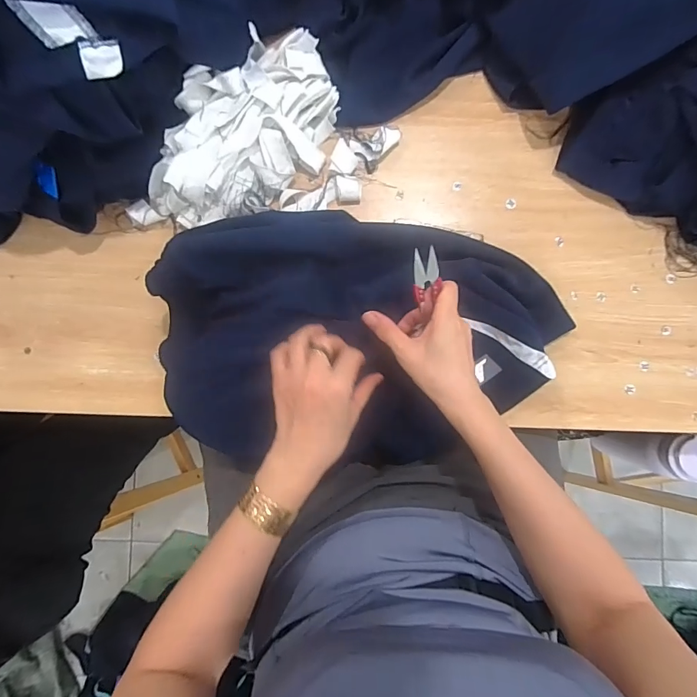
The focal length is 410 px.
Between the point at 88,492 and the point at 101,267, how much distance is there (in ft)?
1.125

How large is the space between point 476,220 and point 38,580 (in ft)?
2.416

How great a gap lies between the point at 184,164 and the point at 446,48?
1.081ft

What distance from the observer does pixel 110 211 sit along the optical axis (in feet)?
1.609

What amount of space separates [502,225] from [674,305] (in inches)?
8.44

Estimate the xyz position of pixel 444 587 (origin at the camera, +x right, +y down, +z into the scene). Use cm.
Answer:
(8.2, 20.2, 34.5)

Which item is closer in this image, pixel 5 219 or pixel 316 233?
pixel 316 233

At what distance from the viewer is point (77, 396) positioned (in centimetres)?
47.9

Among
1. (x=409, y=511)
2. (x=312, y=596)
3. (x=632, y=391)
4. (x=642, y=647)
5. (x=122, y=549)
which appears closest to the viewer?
(x=642, y=647)

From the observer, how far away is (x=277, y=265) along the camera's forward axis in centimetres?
41.8

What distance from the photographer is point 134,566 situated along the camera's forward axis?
121.6 cm

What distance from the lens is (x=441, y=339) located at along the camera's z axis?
14.88 inches

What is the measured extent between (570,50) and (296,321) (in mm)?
393

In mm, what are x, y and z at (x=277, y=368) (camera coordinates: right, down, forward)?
(-65, 18, 374)

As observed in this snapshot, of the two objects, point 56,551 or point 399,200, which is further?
point 56,551

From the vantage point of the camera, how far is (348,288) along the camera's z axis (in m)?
0.431

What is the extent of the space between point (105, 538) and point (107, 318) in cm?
101.3

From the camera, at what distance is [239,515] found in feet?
1.150

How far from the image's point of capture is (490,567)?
0.360m

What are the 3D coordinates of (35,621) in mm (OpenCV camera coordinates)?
(-417, 364, 543)

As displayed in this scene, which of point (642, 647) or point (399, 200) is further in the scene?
point (399, 200)

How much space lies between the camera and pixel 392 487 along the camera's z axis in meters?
0.436

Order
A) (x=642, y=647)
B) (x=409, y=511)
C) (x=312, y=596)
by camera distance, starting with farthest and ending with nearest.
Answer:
(x=409, y=511)
(x=312, y=596)
(x=642, y=647)
